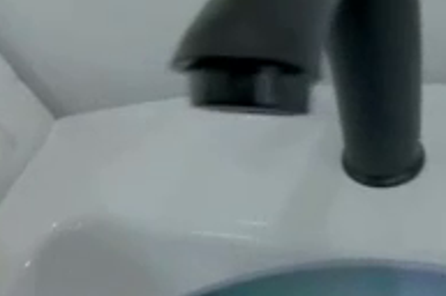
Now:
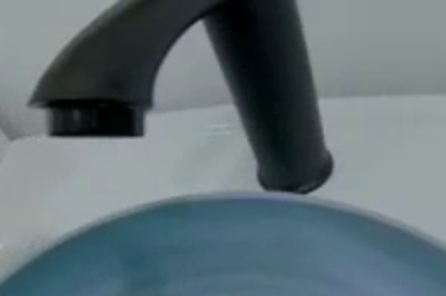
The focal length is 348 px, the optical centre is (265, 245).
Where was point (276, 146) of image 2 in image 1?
[370, 135]
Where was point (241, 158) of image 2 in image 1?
[320, 147]
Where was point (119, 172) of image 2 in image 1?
[178, 156]
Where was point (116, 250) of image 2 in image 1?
moved
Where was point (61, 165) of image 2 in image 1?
[111, 146]
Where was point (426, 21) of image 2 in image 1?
out of view
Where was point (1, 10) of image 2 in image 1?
out of view
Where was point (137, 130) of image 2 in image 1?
[295, 105]
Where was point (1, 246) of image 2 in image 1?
[48, 229]
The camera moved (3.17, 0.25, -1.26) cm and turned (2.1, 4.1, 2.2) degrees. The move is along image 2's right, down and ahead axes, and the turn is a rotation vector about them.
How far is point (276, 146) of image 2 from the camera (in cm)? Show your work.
In image 1: (370, 135)
Lens distortion: too large to triangulate
Estimated depth ~ 16.9 cm
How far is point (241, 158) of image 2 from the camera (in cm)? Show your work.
In image 1: (320, 147)
Lens distortion: small
Corrected for the turn = (320, 147) rotated by (-2.1, -4.1, -2.2) degrees = (291, 160)
Parallax in x = 291 - 241 = 50 px
Pixels from centre = 291 - 265 = 26 px
Depth = (focal length * move right - pixels from centre * move ahead) / parallax = (348 * 3.17 - 26 * (-1.26)) / 50 = (1103.16 - (-32.76)) / 50 = 1135.92 / 50 = 22.7 cm
